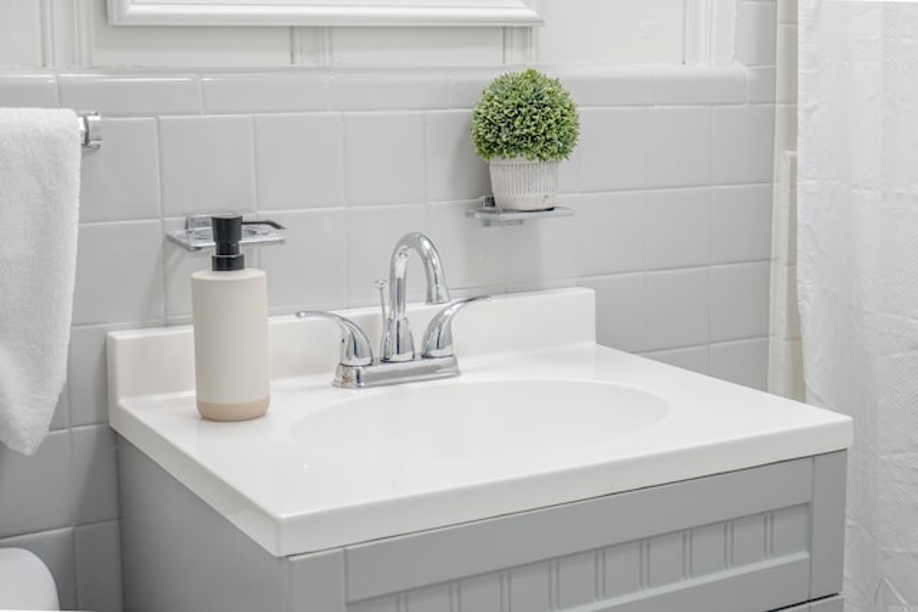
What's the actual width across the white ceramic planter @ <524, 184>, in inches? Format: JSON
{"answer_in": 2.8}

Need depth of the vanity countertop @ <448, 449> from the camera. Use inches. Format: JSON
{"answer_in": 80.4}

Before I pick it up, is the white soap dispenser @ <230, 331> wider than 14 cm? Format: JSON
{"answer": false}

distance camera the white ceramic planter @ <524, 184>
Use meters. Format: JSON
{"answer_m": 2.140}

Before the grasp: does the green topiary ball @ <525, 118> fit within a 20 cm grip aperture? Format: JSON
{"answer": true}

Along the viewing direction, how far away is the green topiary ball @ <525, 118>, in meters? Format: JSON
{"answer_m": 2.103}

